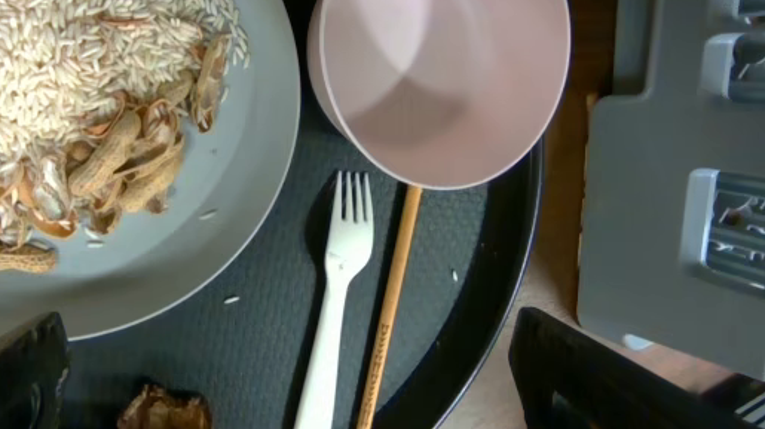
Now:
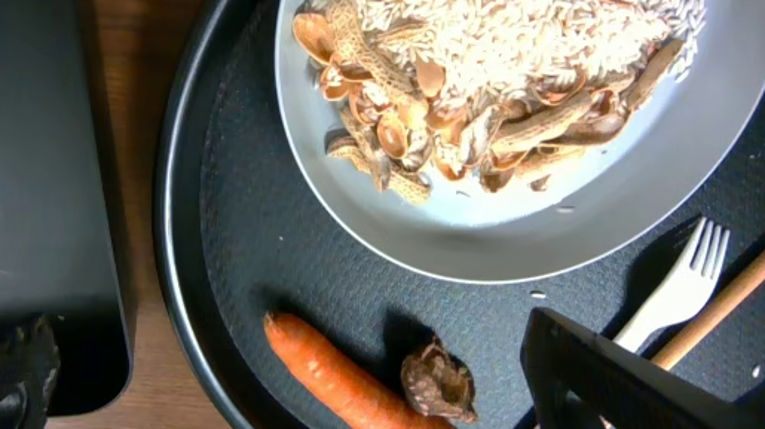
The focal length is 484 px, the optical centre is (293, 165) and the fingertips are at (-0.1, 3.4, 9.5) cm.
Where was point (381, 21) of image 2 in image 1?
out of view
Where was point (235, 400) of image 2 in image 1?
out of view
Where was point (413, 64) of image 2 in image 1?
out of view
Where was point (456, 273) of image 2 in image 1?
[131, 317]
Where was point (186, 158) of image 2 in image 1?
out of view
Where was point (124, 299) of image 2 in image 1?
out of view
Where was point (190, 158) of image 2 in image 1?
out of view
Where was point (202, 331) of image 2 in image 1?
out of view
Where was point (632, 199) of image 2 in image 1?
[254, 184]
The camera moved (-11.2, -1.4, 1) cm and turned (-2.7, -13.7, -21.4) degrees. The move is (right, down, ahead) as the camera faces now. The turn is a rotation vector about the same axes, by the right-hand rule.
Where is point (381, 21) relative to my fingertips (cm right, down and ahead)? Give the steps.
Same point in image 1: out of view, so can't triangulate
Depth ≈ 17.4 cm
Right of the camera = (x − centre x) × depth / focal length = (381 − 293) × 17.4 / 484 = 3.2 cm
Down from the camera = (y − centre y) × depth / focal length = (21 − 165) × 17.4 / 484 = -5.2 cm
Offset = (right, down, depth) − fingertips = (3.2, -5.2, 17.4) − (-0.1, 3.4, 9.5) = (3.3, -8.6, 7.9) cm
Between the fingers? no
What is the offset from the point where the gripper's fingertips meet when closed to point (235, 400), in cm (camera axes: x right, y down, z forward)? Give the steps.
Same point in image 1: out of view, so can't triangulate
Depth ≈ 21.3 cm
Right of the camera = (x − centre x) × depth / focal length = (235 − 293) × 21.3 / 484 = -2.6 cm
Down from the camera = (y − centre y) × depth / focal length = (400 − 165) × 21.3 / 484 = 10.3 cm
Offset = (right, down, depth) − fingertips = (-2.6, 10.3, 21.3) − (-0.1, 3.4, 9.5) = (-2.5, 6.9, 11.8) cm
Between the fingers? no
